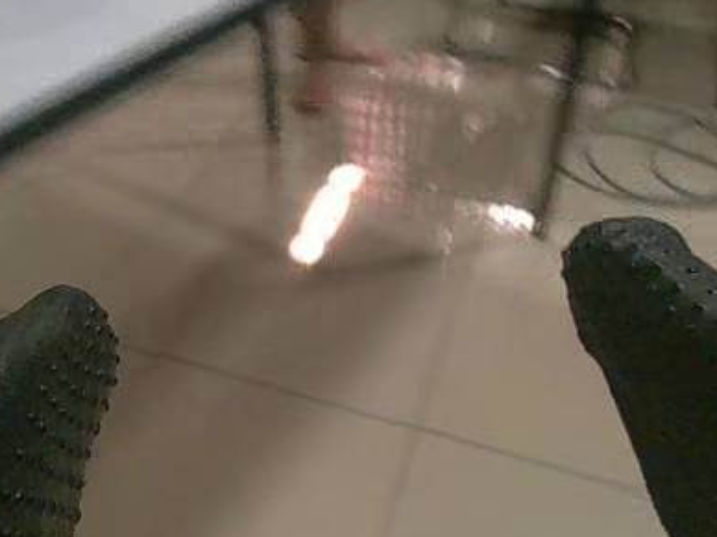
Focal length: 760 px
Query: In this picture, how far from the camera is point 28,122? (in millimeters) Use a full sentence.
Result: The distance from the camera to point 28,122 is 275 mm.
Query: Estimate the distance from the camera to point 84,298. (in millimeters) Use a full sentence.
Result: The distance between the lens and point 84,298 is 94 mm.
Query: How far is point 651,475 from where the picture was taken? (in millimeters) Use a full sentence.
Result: In camera coordinates, point 651,475 has a depth of 86 mm.
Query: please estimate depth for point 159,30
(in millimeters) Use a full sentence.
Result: The distance from the camera to point 159,30 comes out to 326 mm.
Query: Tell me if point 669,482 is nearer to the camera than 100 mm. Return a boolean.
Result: true
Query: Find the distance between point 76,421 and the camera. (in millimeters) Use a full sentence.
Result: The depth of point 76,421 is 86 mm.
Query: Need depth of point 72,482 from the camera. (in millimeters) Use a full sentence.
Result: Point 72,482 sits 84 mm from the camera.
